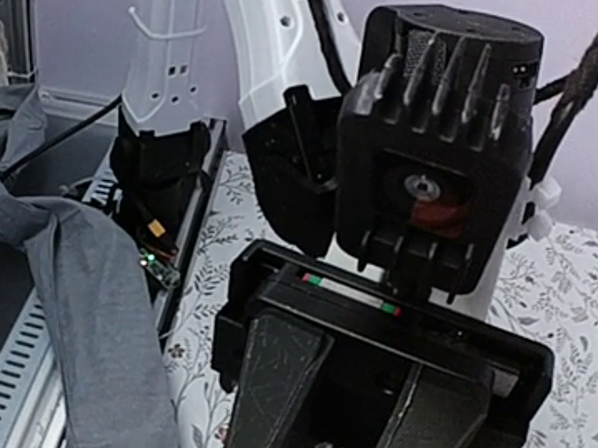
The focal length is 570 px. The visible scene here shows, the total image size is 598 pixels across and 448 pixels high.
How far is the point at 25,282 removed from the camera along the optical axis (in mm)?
505

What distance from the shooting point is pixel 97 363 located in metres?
0.414

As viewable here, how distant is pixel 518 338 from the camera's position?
6.07 inches

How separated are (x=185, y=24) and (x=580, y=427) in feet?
1.751

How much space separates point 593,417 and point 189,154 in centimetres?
49.5

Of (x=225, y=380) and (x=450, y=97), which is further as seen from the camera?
(x=225, y=380)

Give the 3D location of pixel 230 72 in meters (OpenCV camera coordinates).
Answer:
(-0.089, -0.200, 0.728)

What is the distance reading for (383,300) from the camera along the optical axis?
0.527ft

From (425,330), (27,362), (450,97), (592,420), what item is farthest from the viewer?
(592,420)

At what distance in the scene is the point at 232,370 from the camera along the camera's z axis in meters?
0.182

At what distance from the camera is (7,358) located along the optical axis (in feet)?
1.447

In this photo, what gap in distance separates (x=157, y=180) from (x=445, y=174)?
43.9 centimetres

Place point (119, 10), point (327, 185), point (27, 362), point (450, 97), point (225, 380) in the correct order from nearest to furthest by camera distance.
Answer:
point (450, 97) < point (225, 380) < point (327, 185) < point (27, 362) < point (119, 10)

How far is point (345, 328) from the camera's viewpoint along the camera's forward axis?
14.6cm

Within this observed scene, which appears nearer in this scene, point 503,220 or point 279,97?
point 503,220

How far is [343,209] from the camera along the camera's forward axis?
118 millimetres

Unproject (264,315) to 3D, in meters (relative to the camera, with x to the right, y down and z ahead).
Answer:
(-0.009, 0.024, 0.149)

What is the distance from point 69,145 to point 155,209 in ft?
0.699

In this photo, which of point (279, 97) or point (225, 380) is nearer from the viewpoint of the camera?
point (225, 380)

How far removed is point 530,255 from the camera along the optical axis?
0.700 meters

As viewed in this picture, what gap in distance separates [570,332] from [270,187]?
0.494m

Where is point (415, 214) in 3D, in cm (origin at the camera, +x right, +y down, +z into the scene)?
(2.3, -0.2, 11.1)

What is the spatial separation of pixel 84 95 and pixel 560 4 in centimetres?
65.5
